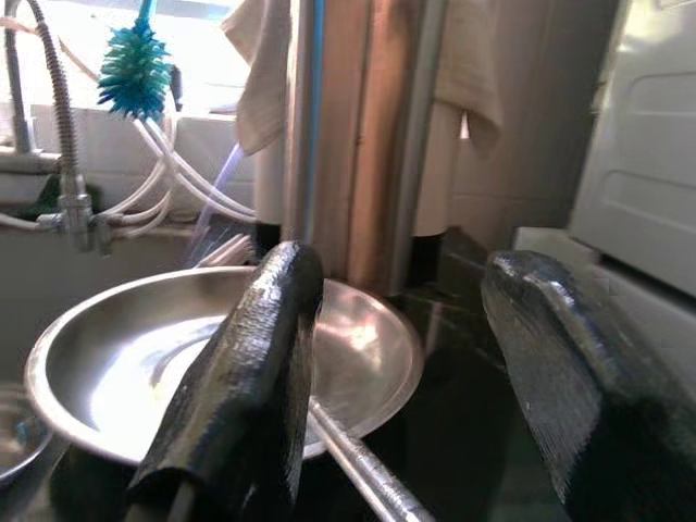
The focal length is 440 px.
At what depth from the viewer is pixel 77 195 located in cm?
38.6

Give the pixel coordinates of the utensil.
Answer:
[359, 467]

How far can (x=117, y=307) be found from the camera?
0.252m

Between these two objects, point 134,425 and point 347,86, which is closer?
point 134,425

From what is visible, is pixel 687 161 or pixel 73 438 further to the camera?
pixel 687 161

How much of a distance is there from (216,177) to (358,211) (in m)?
0.275

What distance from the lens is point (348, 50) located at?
0.293 m

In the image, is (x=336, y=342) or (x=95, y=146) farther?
(x=95, y=146)

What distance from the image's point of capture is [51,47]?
364 mm

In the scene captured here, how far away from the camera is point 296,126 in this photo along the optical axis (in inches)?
11.90

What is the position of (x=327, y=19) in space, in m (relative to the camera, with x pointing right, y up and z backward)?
(-0.016, 0.160, -0.288)

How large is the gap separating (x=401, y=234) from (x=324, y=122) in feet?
0.331

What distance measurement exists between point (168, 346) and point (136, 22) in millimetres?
298

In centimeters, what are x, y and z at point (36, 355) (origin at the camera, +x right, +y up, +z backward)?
(-14.3, -4.4, -19.4)

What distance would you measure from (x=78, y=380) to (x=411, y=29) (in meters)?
0.279

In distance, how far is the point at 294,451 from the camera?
6.6 centimetres

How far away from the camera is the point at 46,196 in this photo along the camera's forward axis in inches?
20.35

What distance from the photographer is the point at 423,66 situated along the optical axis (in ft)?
0.950
